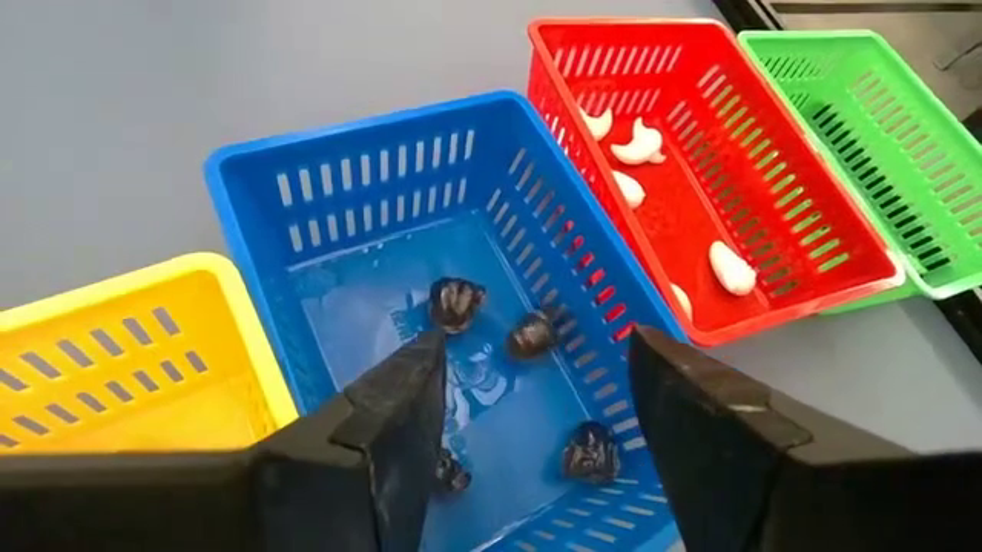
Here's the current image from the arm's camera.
Along the tool's up/down axis, how far is the yellow basket at 141,370 from the gripper's pointing line in mm? No need to be exact. Offset is 19 mm down.
Along the approach vector, what's the offset from the TCP to the yellow basket at 141,370 in mm? No need to be exact. 28 mm more.
sideways + vertical offset from gripper axis to the tiny dark trinket at 591,462
Answer in mm. No need to be exact. Move 25 mm to the right and 64 mm down to align with the tiny dark trinket at 591,462.
Give the horizontal offset in the image from the fingertips to the red basket at 744,190. Answer in mm. No need to be exact. Something like 116 mm to the right.
Figure out whether the yellow basket at 141,370 lies left or right of the hand. Going by the photo, left.
For a student exercise: find the displacement, in the gripper frame, from the fingertips to the blue basket at 373,206. Answer in mm. No need to be exact. Head 54 mm to the left, 14 mm up and 93 mm forward.
